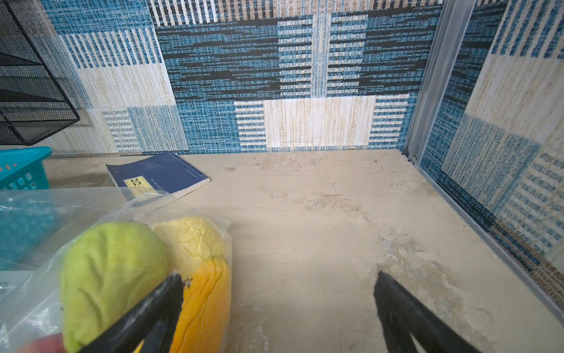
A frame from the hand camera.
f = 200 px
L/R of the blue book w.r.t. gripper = left
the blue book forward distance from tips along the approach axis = 11.8 inches
